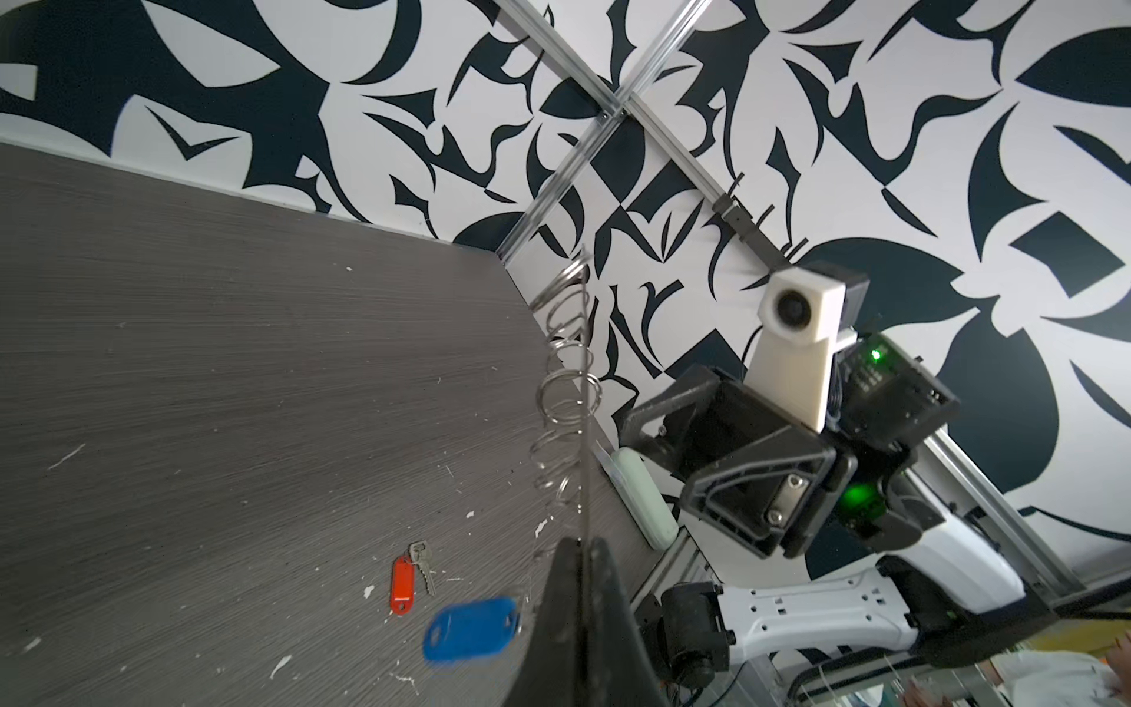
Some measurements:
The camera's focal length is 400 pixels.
Prompt: Report the longest visible dimension of the blue-tagged key seen at (473, 629). Reply in plain English.
Response: The actual length of the blue-tagged key seen at (473, 629) is close to 104 mm.

Prompt: Depth to the blue-tagged key seen at (473, 629), please. Reply in plain English.
Response: The camera sees the blue-tagged key seen at (473, 629) at a depth of 411 mm.

Prompt: Estimate the distance that separates the blue-tagged key seen at (473, 629) and the red-tagged key seen at (402, 568). Reply in plain English.
Response: Going straight from the blue-tagged key seen at (473, 629) to the red-tagged key seen at (402, 568) covers 96 mm.

